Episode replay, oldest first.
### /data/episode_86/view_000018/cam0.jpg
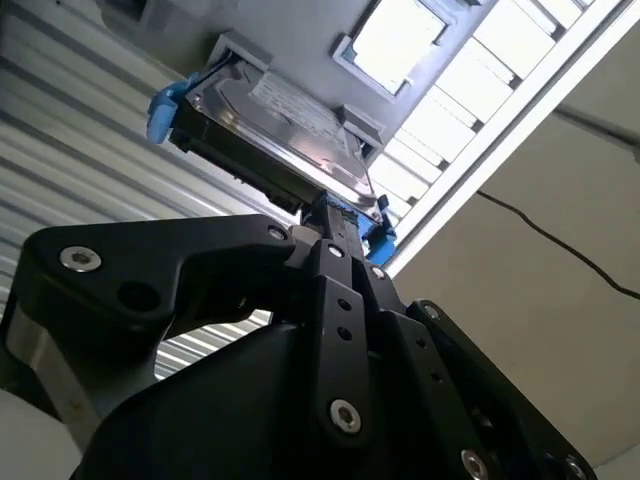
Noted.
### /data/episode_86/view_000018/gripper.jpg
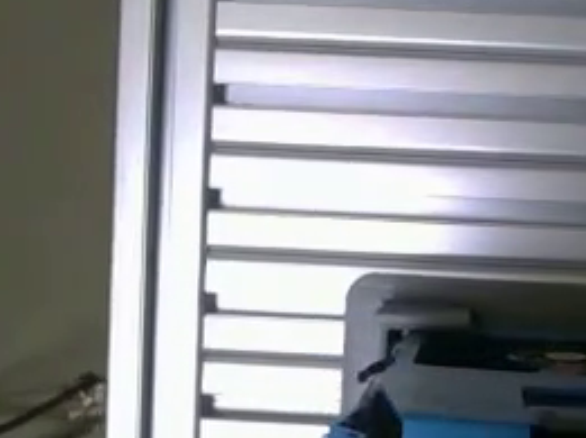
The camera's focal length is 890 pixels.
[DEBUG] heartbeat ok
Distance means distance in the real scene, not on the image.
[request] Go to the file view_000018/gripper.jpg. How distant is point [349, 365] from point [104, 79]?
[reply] 0.926m
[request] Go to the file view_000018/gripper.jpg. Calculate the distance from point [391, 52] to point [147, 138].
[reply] 0.099m
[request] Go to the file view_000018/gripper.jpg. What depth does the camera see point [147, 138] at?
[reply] 0.357m
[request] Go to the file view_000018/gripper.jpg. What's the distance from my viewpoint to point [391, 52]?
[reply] 0.339m
